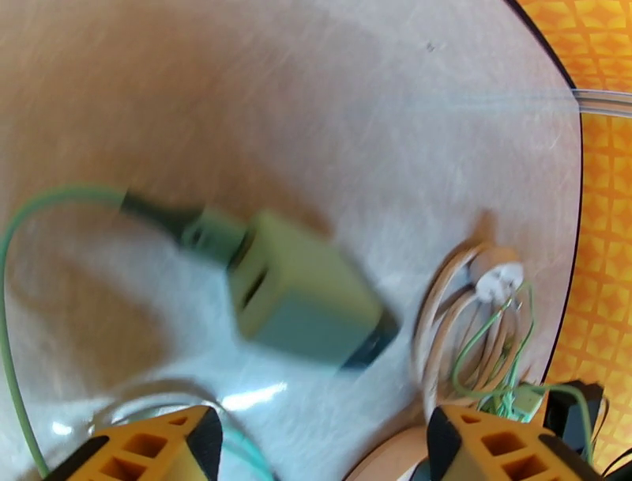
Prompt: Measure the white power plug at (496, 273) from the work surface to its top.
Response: 3 cm

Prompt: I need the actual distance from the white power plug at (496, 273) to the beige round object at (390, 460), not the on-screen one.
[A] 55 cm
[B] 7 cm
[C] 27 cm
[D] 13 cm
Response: [D] 13 cm

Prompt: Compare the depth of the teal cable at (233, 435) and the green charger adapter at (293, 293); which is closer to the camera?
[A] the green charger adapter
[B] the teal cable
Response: [A] the green charger adapter

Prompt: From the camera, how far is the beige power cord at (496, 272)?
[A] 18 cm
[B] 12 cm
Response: [A] 18 cm

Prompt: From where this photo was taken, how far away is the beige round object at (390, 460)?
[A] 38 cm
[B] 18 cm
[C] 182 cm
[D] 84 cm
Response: [B] 18 cm

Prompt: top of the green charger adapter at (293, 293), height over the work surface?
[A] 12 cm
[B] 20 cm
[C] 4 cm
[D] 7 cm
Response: [C] 4 cm

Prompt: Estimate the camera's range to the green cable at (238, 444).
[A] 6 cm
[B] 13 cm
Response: [B] 13 cm

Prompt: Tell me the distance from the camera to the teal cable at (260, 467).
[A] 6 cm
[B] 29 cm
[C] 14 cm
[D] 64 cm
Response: [C] 14 cm

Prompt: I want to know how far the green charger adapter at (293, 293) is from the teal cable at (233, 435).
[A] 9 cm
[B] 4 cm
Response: [A] 9 cm

